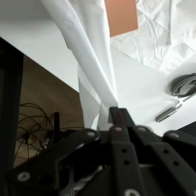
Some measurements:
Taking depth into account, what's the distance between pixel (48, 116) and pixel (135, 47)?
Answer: 1.44 m
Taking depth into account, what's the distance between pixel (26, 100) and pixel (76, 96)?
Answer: 0.40 m
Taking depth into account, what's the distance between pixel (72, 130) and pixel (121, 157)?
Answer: 1.94 m
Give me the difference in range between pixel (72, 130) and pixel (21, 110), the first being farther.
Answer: 0.33 m
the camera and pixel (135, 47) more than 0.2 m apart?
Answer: yes
